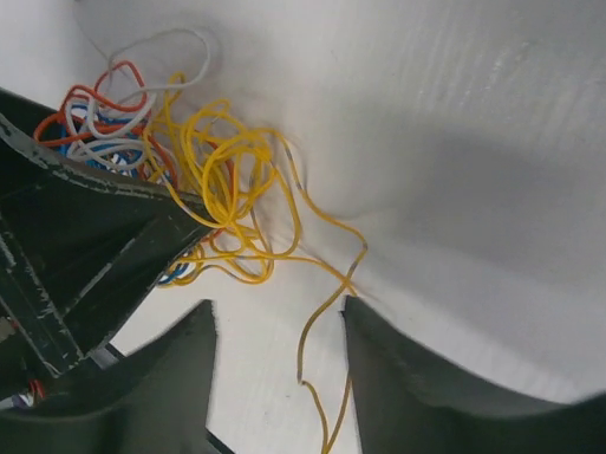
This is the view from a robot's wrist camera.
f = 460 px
### Which is farther from the spot the photo was taken from, the spot at (117, 142) or the spot at (604, 325)? Use a full sentence.
Of the spot at (117, 142) and the spot at (604, 325), the one sitting further away is the spot at (117, 142).

### quick check: the spot at (429, 331) or the spot at (526, 194) closer to cam? Use a full sentence.
From the camera's viewpoint, the closer of the spot at (429, 331) and the spot at (526, 194) is the spot at (526, 194).

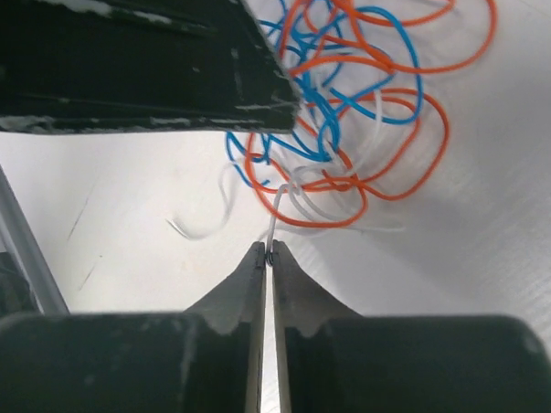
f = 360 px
### Which is farther from the spot the photo was taken from, the spot at (473, 281) or the spot at (296, 227)? Use a full sentence.
Of the spot at (473, 281) and the spot at (296, 227), the one sitting further away is the spot at (296, 227).

### quick check: the spot at (18, 135) or the spot at (227, 174) closer to cam? Use a full sentence.
From the camera's viewpoint, the closer of the spot at (18, 135) and the spot at (227, 174) is the spot at (227, 174).

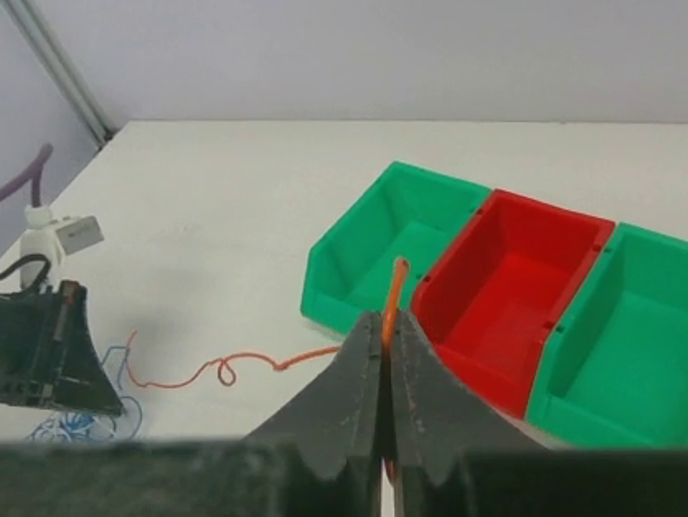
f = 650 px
### Which is farther from the spot the photo was taken from, the spot at (88, 428) or the spot at (436, 151)? Use a full sentence.
Of the spot at (88, 428) and the spot at (436, 151), the one sitting further away is the spot at (436, 151).

### quick check: the spot at (208, 80) or the spot at (510, 289) closer to cam? Use a full sentence.
From the camera's viewpoint, the closer of the spot at (208, 80) and the spot at (510, 289) is the spot at (510, 289).

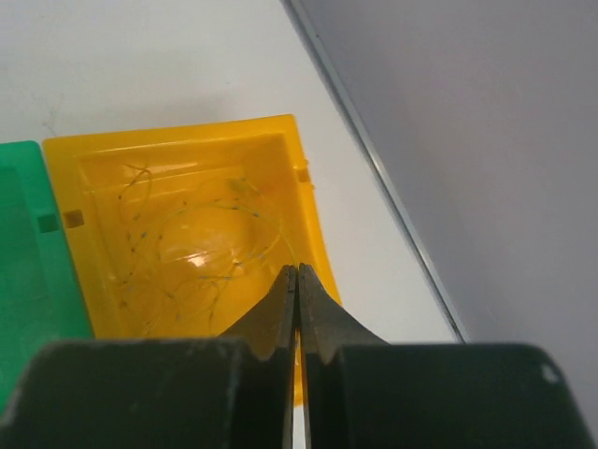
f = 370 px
### Which is farther from the spot the photo was taken from, the spot at (48, 123) or the spot at (316, 194)? Use a full sentence.
Of the spot at (48, 123) and the spot at (316, 194), the one sitting further away is the spot at (316, 194).

### quick check: the spot at (150, 255) or the spot at (390, 238) closer to cam? Use a full sentence.
From the camera's viewpoint, the closer of the spot at (150, 255) and the spot at (390, 238) is the spot at (150, 255).

